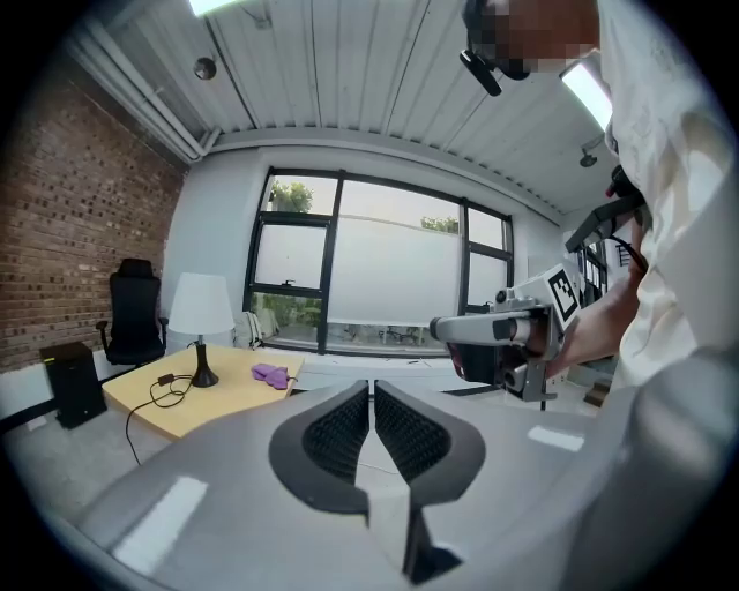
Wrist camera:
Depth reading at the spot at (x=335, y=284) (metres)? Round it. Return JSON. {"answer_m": 1.9}
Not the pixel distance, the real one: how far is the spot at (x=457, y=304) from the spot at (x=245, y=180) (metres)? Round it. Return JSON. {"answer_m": 2.9}
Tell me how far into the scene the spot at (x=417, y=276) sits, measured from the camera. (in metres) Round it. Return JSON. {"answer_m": 2.0}
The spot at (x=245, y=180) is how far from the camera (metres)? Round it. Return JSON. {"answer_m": 1.5}
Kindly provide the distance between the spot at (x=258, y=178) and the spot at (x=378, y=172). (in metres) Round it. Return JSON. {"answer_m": 1.4}
